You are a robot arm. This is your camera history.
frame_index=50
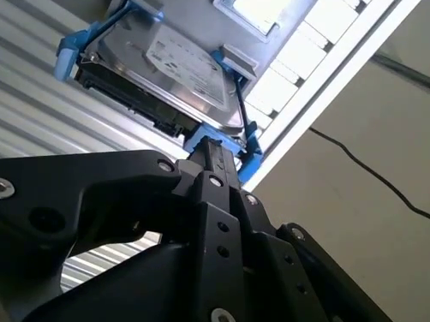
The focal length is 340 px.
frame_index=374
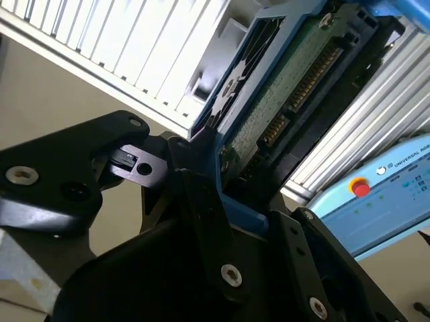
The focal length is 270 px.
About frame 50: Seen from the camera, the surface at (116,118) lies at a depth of 34.6 cm.
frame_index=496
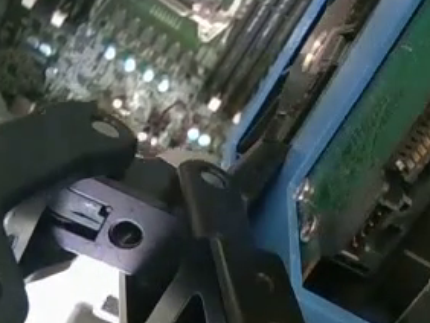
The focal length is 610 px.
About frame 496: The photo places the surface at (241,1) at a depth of 42.6 cm.
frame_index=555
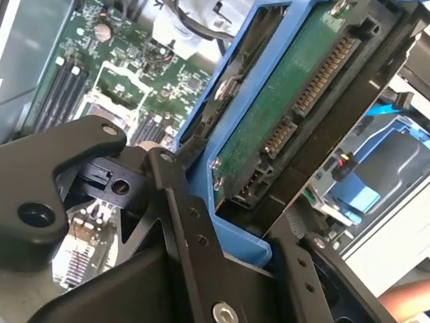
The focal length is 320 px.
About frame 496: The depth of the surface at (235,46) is 43.7 cm.
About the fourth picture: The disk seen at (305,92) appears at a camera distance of 10.7 cm.
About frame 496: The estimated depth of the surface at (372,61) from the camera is 12.6 cm.
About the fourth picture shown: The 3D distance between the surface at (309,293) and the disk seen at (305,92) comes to 6.1 cm.
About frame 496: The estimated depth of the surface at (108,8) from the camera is 43.9 cm.
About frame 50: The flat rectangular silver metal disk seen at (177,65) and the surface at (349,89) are 109.5 cm apart.
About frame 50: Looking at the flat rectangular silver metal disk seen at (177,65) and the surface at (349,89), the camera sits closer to the flat rectangular silver metal disk seen at (177,65).
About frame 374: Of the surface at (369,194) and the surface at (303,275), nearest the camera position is the surface at (303,275).
